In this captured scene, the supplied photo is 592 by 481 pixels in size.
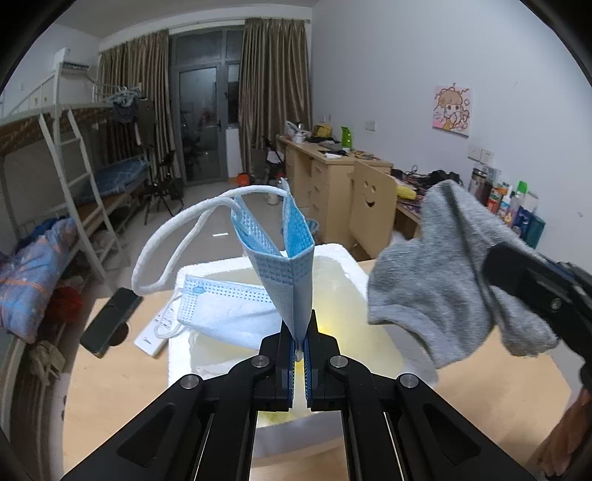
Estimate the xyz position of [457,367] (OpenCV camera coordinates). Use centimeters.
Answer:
(25.7, 17.7, 26.8)

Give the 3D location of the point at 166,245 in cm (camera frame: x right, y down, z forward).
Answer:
(-122.4, -11.1, 187.1)

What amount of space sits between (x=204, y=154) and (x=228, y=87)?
1.143m

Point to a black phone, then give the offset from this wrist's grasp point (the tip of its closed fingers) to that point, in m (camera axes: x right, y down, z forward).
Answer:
(109, 320), offset (-0.348, 0.082, 0.173)

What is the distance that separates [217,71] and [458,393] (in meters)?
3.931

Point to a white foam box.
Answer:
(344, 255)

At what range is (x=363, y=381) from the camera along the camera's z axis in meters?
0.067

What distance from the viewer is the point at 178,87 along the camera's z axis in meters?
2.318

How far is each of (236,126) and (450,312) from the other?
11.950 ft

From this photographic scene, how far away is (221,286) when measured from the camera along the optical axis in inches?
6.15

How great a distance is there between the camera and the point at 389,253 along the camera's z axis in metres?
0.111

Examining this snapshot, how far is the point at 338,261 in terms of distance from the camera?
0.739 feet

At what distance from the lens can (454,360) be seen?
78 millimetres

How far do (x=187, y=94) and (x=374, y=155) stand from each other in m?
2.874

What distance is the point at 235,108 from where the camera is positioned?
281.0 cm

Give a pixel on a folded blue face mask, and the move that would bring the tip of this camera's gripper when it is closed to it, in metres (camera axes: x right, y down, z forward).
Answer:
(287, 266), offset (-0.003, -0.032, -0.067)

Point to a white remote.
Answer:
[155, 333]

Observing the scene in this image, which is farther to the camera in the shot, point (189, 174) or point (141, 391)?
point (189, 174)

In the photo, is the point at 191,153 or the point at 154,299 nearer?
the point at 154,299

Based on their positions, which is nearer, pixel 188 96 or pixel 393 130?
pixel 393 130

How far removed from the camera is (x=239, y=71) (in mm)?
2408
